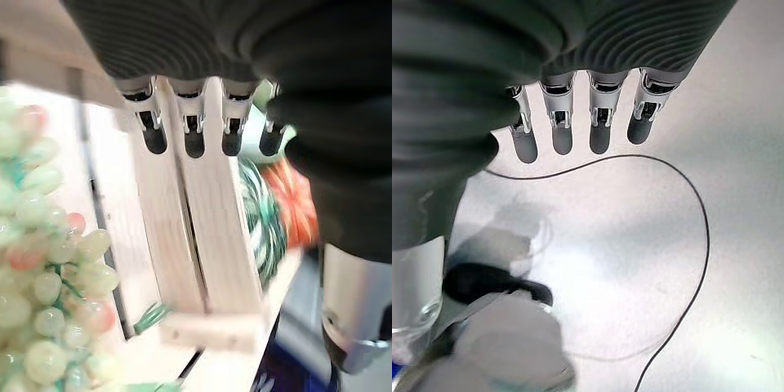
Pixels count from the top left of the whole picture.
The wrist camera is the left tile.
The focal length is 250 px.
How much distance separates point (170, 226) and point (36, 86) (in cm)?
18.0

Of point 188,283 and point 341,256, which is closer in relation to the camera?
point 341,256

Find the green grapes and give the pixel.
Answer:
(26,244)

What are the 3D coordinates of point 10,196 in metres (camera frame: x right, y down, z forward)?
(-0.125, 0.001, 0.182)

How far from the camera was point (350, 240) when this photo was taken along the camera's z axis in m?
0.063

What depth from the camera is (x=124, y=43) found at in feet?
0.233

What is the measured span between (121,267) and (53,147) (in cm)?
13.5

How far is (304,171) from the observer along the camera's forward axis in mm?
65

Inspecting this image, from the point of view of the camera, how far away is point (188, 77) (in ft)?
0.277

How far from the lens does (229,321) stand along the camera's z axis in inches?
11.01

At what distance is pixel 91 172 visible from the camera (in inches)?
10.43

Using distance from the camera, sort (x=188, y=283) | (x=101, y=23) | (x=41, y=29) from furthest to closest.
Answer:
1. (x=188, y=283)
2. (x=41, y=29)
3. (x=101, y=23)

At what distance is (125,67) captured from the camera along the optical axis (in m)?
0.082

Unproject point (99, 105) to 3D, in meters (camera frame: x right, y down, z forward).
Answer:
(-0.100, -0.094, 0.283)

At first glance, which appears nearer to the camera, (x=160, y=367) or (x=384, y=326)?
(x=384, y=326)

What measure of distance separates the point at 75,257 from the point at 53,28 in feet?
0.588

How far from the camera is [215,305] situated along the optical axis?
29.3 centimetres

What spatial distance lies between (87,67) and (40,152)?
4.35 inches
